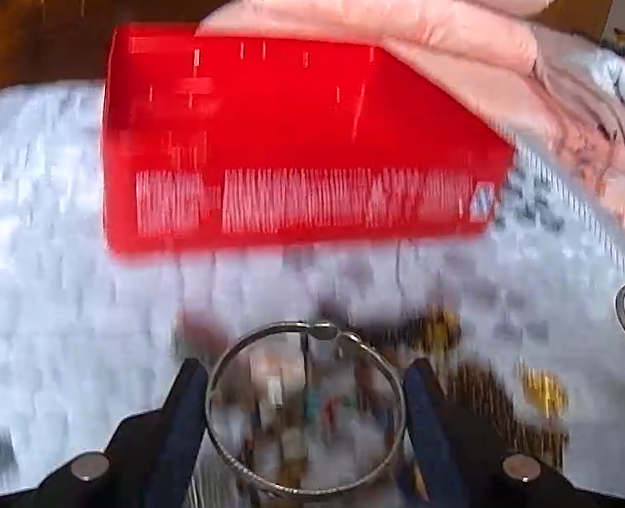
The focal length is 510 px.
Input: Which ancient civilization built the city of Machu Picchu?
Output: The Inca civilization built Machu Picchu.
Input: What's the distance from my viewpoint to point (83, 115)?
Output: Approximately 380 mm.
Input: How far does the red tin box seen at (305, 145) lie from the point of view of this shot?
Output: Approximately 244 mm.
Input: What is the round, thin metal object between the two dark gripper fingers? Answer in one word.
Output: Ring
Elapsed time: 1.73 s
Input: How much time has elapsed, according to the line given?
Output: The elapsed time is 1.73 s.
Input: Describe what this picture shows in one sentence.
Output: A blurry view from above a gripper shows a red box with pale lettering on a white quilted surface, with a metal ring between the dark jaws, a jumble of small items below and pink fabric behind.
